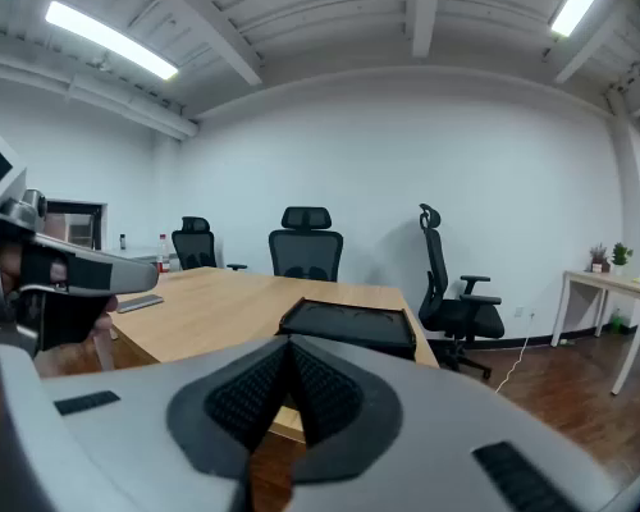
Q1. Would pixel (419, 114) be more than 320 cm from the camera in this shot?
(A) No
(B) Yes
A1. (A)

